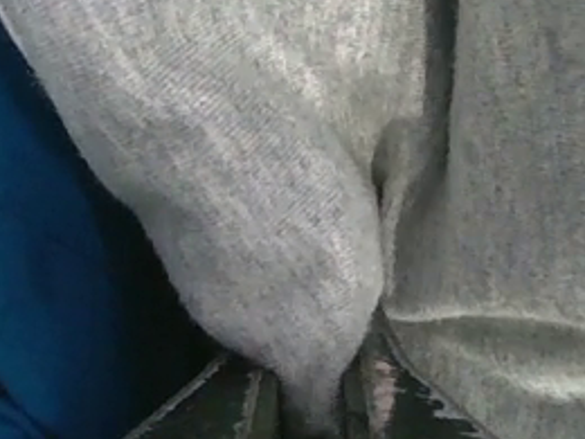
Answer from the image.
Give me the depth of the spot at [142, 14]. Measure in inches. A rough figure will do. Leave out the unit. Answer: 4
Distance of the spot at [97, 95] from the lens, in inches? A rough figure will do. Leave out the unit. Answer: 4
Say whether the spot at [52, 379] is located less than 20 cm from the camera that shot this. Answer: Yes
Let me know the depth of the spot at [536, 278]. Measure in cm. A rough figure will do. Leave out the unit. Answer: 11
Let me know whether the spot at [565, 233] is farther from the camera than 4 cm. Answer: Yes
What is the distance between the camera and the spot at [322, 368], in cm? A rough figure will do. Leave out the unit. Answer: 11
